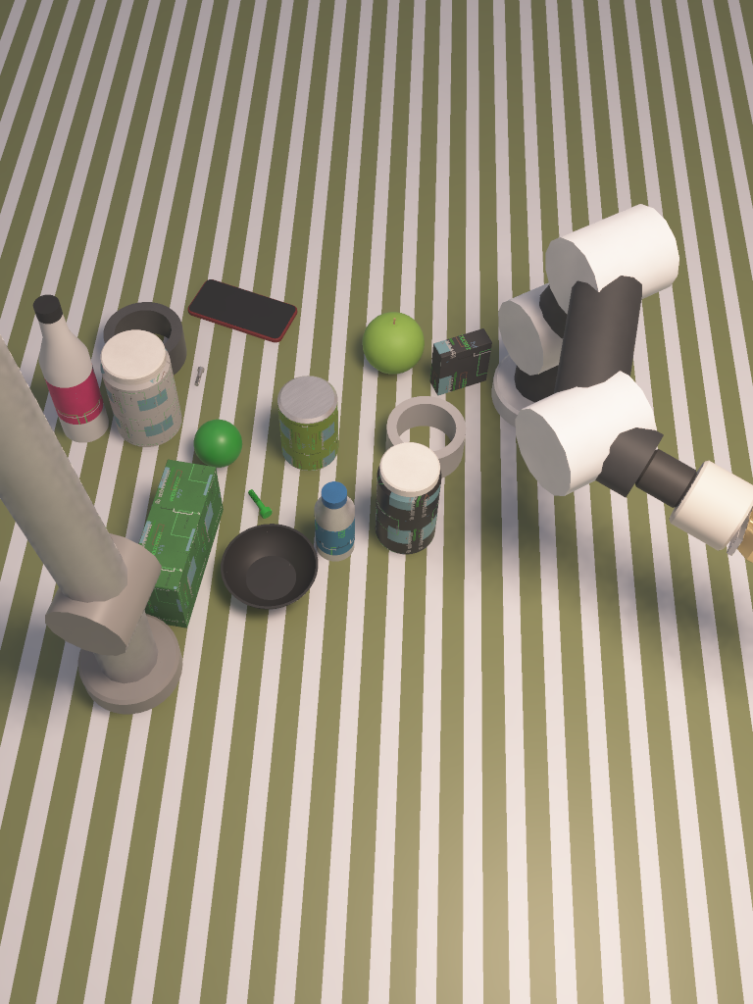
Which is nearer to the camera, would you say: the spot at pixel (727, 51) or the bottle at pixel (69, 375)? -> bottle at pixel (69, 375)
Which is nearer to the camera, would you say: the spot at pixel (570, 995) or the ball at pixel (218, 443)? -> spot at pixel (570, 995)
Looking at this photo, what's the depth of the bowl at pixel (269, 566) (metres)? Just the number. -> 1.38
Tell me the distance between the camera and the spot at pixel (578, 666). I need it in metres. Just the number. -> 1.32
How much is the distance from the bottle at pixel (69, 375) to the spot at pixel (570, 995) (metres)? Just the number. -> 0.89
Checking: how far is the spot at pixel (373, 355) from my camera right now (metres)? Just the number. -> 1.51
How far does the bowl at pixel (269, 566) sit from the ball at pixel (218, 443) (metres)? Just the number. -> 0.17
